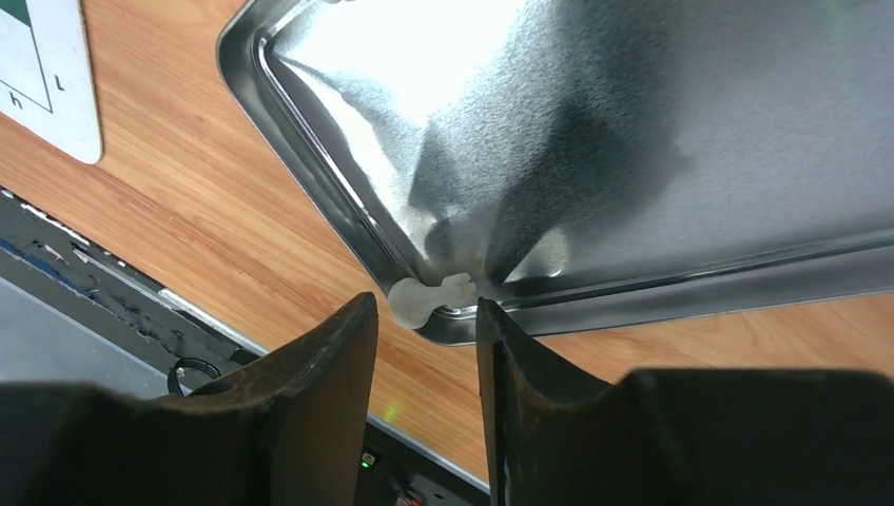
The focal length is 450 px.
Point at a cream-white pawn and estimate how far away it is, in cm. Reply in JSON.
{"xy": [414, 299], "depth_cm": 15.1}
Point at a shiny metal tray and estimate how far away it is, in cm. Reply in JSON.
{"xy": [616, 153], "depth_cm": 10.9}
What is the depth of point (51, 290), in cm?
30.6
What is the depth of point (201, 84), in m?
0.145
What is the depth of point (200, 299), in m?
0.241
